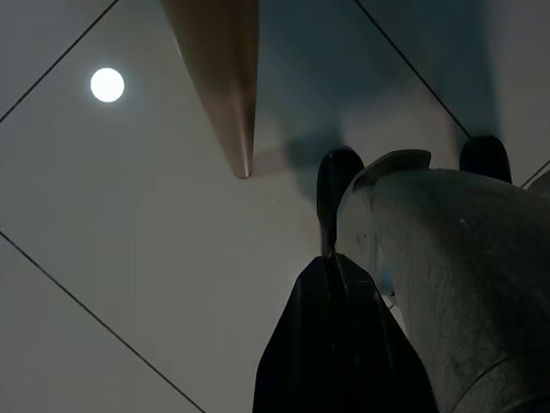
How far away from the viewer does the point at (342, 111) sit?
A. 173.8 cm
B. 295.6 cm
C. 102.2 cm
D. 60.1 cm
D. 60.1 cm
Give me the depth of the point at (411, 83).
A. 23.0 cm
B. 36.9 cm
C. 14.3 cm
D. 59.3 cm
D. 59.3 cm
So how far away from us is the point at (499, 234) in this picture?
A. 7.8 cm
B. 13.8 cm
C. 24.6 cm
B. 13.8 cm
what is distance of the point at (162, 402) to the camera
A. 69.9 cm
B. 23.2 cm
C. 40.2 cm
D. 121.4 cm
A. 69.9 cm
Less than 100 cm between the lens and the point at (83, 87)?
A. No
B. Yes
B. Yes
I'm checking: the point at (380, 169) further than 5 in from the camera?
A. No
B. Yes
B. Yes
